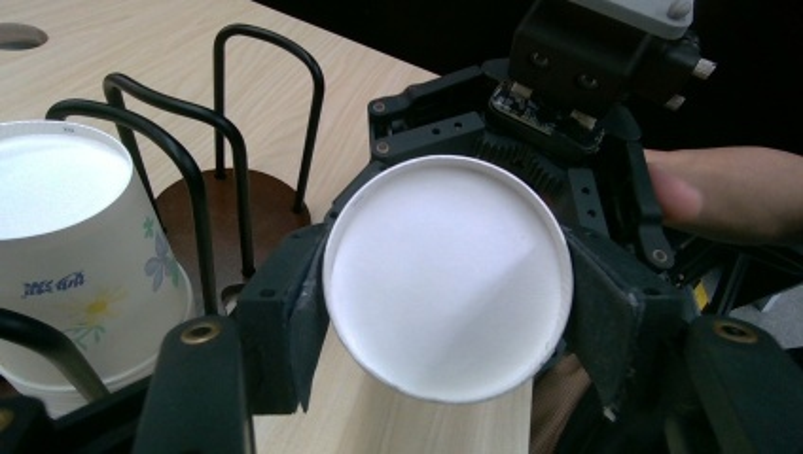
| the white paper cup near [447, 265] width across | 5.1 centimeters. |
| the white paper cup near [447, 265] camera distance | 8.7 centimeters. |
